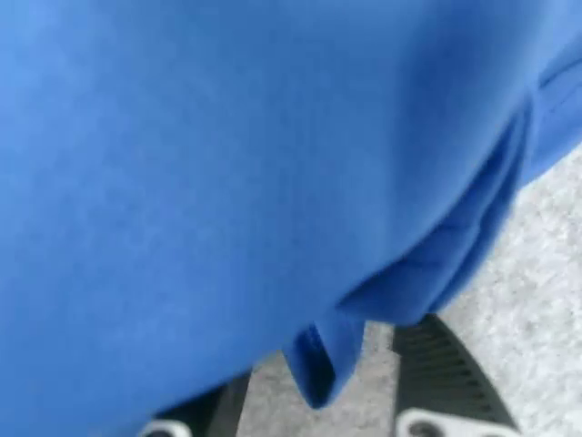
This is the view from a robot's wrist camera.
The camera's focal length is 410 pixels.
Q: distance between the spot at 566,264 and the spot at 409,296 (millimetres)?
68 mm.

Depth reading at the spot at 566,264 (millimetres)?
139 mm.

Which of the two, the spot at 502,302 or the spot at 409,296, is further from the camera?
The spot at 502,302.

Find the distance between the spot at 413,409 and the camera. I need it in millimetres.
79 mm.

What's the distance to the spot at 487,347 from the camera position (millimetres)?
143 mm.

